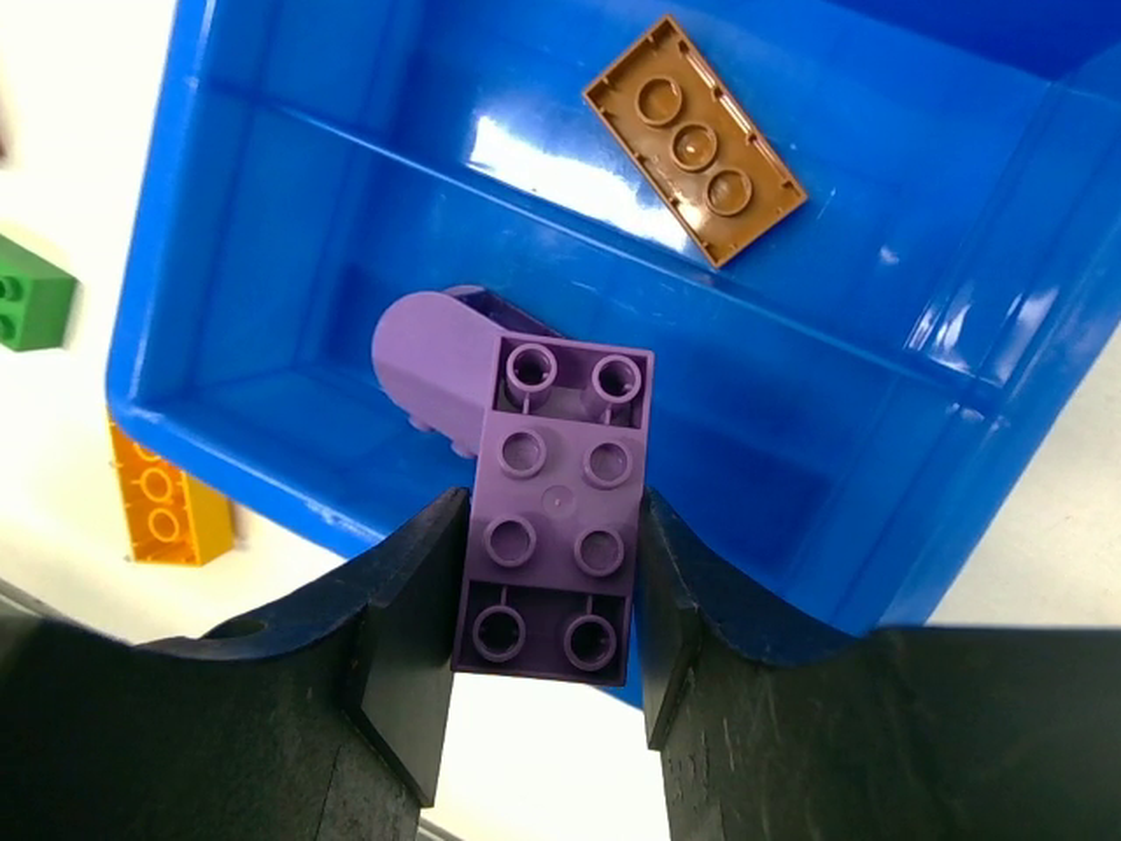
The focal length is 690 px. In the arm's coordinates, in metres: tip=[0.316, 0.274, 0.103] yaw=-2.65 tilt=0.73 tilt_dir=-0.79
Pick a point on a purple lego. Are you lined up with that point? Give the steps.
Purple lego: pixel (556, 508)
Where the gripper would land, going straight down: (548, 503)
Gap right in the picture: about 0.008 m
Gap up in the picture: about 0.006 m
Picture right, in the arm's axes = (cos(yaw), sin(yaw)) = (cos(-2.65), sin(-2.65)) = (-0.882, -0.472)
Picture up, in the arm's axes = (-sin(yaw), cos(yaw)) = (0.472, -0.882)
Move = gap right * picture right + gap up * picture up = 0.008 * (-0.882, -0.472) + 0.006 * (0.472, -0.882) = (-0.004, -0.009) m
New position = tip + move = (0.316, 0.274) + (-0.004, -0.009) = (0.312, 0.265) m
Length of the move = sqrt((-0.004)^2 + (-0.009)^2) = 0.010 m
Lined up (within 0.02 m)? 0.010 < 0.02, so yes
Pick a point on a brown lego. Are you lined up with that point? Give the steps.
Brown lego: pixel (696, 142)
Where the gripper would land, going straight down: (548, 503)
Gap right in the picture: about 0.024 m
Gap up in the picture: about 0.087 m
Picture right, in the arm's axes = (cos(yaw), sin(yaw)) = (cos(-2.65), sin(-2.65)) = (-0.882, -0.472)
Picture up, in the arm's axes = (-sin(yaw), cos(yaw)) = (0.472, -0.882)
Move = gap right * picture right + gap up * picture up = 0.024 * (-0.882, -0.472) + 0.087 * (0.472, -0.882) = (0.020, -0.088) m
New position = tip + move = (0.316, 0.274) + (0.020, -0.088) = (0.336, 0.186) m
Length of the move = sqrt(0.020^2 + (-0.088)^2) = 0.090 m
Lined up (within 0.02 m)? 0.090 >= 0.02, so no
